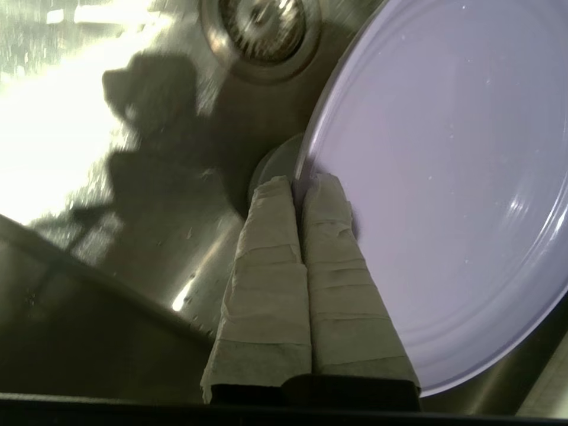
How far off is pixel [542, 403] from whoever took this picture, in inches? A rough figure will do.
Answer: I'd estimate 10 inches.
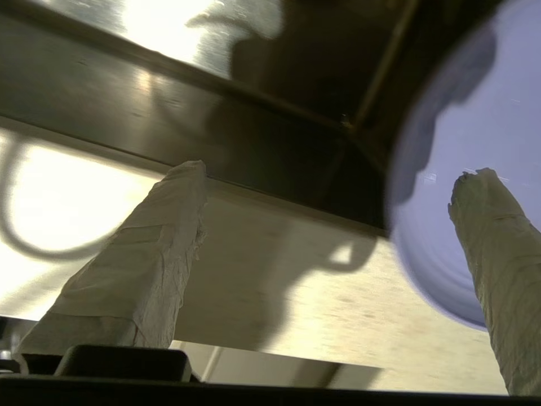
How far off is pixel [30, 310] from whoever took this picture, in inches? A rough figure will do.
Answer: I'd estimate 8 inches.
